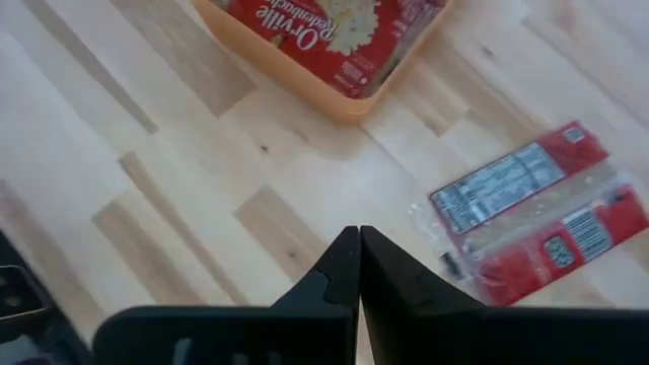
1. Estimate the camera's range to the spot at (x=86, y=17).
In camera coordinates, the spot at (x=86, y=17) has a depth of 0.311 metres.
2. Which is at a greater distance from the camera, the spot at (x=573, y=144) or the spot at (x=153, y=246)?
As for the spot at (x=573, y=144) and the spot at (x=153, y=246), the farther away is the spot at (x=573, y=144).
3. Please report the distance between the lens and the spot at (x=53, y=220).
The spot at (x=53, y=220) has a depth from the camera of 0.258 metres.
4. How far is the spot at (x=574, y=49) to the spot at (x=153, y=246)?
The spot at (x=153, y=246) lies at a distance from the spot at (x=574, y=49) of about 0.439 metres.
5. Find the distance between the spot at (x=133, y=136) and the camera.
The camera sees the spot at (x=133, y=136) at a depth of 0.280 metres.
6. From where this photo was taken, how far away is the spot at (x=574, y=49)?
The distance between the camera and the spot at (x=574, y=49) comes out to 0.337 metres.
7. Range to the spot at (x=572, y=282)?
As far as I can tell, the spot at (x=572, y=282) is 0.267 metres from the camera.
